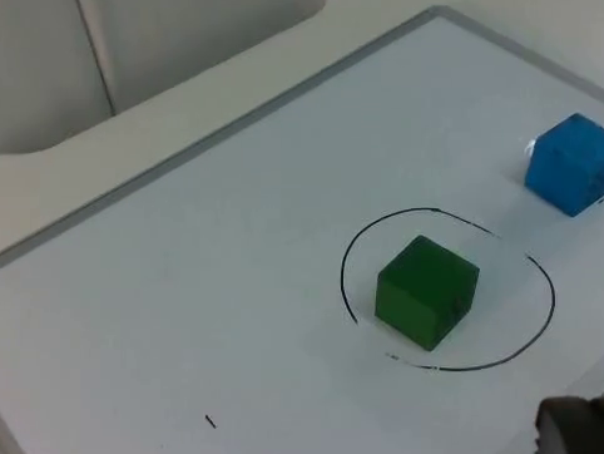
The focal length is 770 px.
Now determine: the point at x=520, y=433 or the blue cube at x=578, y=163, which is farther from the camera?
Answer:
blue cube at x=578, y=163
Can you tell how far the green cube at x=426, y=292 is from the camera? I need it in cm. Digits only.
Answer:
50.6
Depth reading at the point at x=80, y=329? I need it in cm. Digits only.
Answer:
56.3
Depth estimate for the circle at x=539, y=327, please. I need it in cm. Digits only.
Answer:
54.2
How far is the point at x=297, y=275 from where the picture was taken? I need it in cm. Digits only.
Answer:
58.4
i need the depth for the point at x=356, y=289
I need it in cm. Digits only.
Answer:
57.2
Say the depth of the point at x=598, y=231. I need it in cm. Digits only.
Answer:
59.9
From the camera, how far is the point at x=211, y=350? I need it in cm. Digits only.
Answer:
54.4
